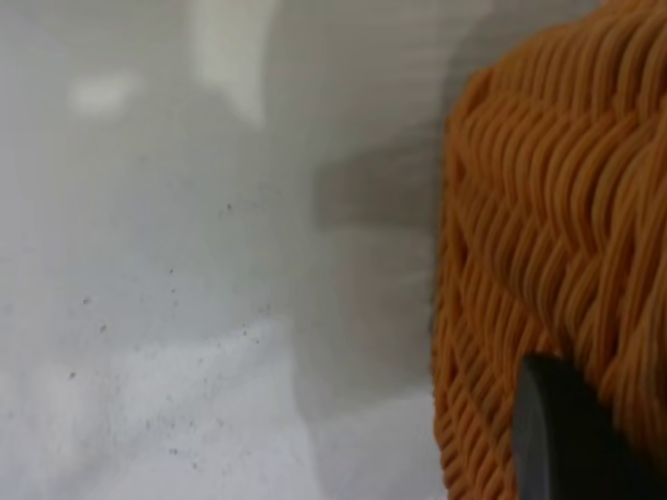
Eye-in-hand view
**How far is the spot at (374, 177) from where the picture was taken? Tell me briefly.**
Around 20.8 cm.

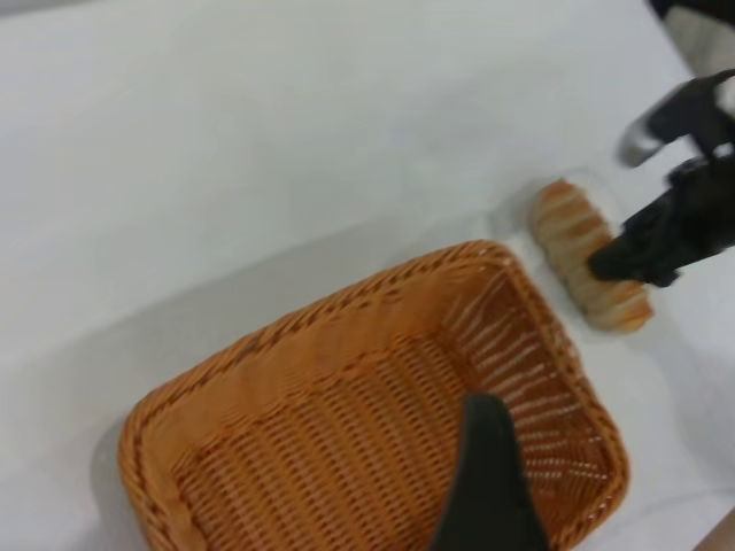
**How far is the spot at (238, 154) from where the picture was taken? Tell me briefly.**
Around 54.6 cm.

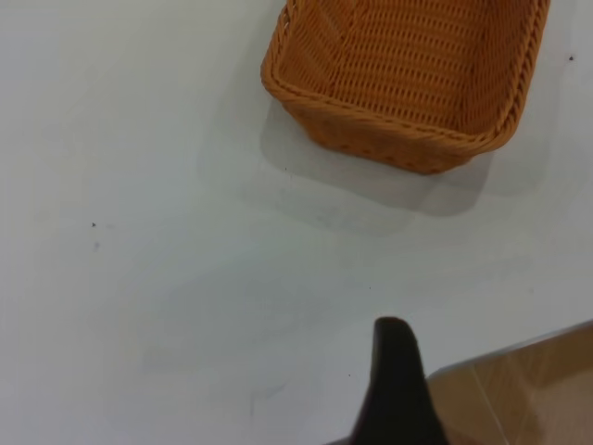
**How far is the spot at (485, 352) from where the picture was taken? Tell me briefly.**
Around 42.7 cm.

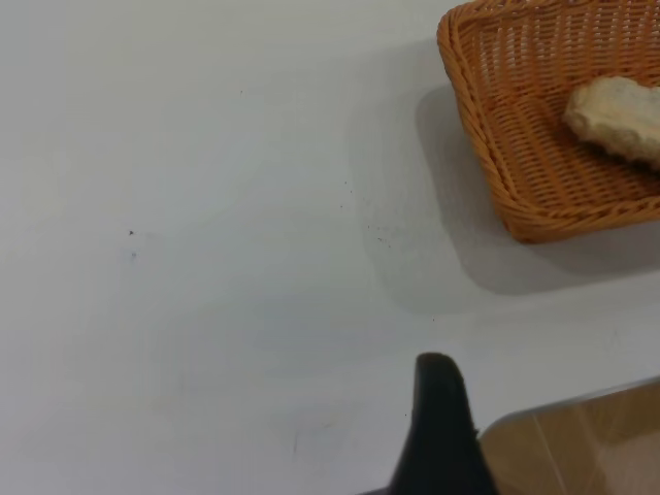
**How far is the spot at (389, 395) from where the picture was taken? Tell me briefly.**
Around 42.6 cm.

